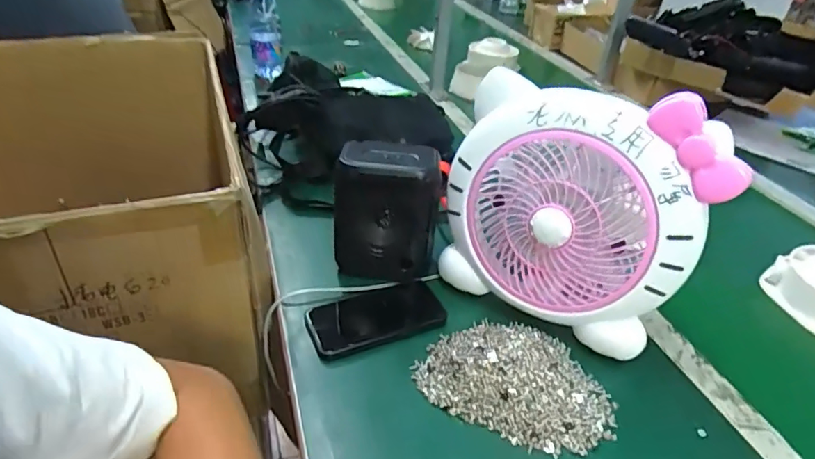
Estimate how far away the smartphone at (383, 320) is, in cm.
57.9
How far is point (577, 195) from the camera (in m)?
0.498
